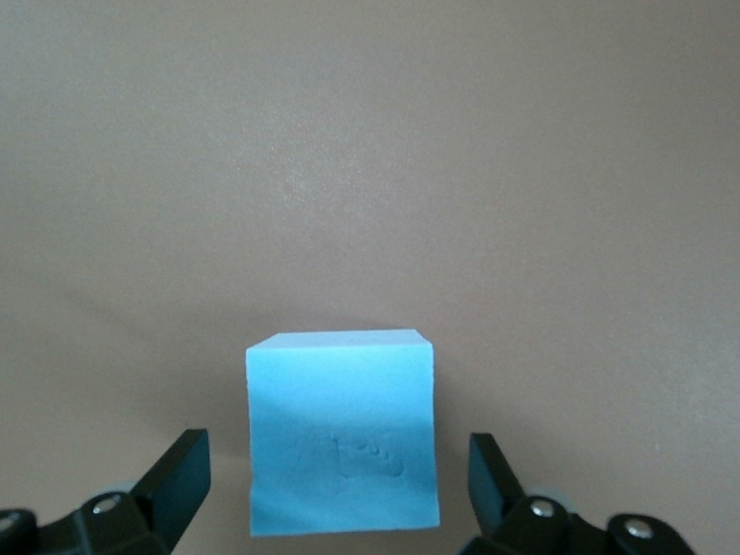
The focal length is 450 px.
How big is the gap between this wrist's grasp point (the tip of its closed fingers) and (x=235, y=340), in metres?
0.07

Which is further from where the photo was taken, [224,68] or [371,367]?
[224,68]

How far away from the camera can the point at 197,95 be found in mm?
204

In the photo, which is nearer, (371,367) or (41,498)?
(371,367)

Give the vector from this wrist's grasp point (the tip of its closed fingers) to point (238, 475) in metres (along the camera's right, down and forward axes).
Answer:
(-0.048, 0.027, 0.032)

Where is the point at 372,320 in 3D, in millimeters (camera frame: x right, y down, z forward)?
(0, 19, 201)

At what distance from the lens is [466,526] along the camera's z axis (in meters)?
0.20

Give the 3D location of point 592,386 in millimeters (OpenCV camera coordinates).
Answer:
(100, 49, 202)

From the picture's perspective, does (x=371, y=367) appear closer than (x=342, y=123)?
Yes

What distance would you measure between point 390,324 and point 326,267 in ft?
0.12

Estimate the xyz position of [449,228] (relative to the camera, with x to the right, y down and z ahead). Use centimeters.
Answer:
(3.5, -2.3, 20.4)

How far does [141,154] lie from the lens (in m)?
0.20

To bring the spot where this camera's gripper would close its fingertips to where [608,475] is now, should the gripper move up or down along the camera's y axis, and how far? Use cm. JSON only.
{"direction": "down", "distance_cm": 2.9}

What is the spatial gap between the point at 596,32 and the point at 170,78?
0.657 ft

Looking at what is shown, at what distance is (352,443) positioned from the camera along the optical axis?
145mm

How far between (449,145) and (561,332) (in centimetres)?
10.0

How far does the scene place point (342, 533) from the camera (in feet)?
0.64

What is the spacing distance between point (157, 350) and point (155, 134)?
98mm

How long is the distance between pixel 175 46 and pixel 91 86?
0.04 metres

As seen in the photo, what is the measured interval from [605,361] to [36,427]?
256 mm

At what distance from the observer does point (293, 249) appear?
201 millimetres

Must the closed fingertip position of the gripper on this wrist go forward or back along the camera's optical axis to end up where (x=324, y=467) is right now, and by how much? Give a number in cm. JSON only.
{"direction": "back", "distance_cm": 1.9}

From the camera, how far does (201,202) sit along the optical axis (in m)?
0.20

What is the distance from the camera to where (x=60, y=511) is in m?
0.19

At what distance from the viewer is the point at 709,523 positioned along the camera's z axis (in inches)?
7.90
